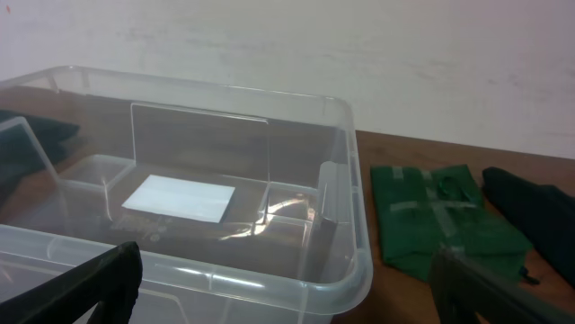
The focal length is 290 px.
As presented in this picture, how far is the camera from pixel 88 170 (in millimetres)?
408

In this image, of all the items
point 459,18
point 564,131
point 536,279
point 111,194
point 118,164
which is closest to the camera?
point 536,279

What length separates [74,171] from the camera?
403 mm

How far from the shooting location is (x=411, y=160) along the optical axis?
520 mm

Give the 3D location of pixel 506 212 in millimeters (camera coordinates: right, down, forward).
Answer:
(308, 72, 401)

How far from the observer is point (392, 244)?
0.304 metres

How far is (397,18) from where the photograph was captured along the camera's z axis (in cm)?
50.3

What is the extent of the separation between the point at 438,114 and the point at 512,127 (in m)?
0.142

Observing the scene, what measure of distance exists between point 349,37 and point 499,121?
0.334 meters

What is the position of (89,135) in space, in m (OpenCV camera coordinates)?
(-0.286, -0.037, 0.423)

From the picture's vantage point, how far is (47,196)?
358 mm

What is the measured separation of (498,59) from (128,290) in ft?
2.098

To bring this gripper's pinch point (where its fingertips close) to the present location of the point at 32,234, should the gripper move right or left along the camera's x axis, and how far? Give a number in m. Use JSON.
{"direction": "left", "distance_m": 0.131}

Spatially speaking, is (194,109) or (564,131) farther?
(564,131)

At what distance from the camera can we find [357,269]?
0.469 feet

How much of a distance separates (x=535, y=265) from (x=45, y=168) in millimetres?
603

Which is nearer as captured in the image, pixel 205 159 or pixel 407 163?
pixel 205 159

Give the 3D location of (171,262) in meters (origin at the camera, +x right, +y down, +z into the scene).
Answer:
(-0.054, 0.048, 0.138)

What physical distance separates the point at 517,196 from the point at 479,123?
211 millimetres

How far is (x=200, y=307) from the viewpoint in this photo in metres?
0.193

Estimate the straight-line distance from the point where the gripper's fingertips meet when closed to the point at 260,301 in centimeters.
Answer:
5.2

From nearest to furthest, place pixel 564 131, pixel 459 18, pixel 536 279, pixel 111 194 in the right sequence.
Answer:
pixel 536 279
pixel 111 194
pixel 459 18
pixel 564 131

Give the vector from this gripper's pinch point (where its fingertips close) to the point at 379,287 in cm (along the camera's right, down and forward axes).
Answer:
(9.4, 9.1, 19.3)

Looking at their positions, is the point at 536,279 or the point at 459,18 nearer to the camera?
the point at 536,279

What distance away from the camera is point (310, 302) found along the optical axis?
0.441 feet

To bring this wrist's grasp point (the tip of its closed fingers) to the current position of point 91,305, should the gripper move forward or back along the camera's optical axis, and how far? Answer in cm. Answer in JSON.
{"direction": "back", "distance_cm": 2.2}

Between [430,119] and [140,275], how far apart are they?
1.981 feet
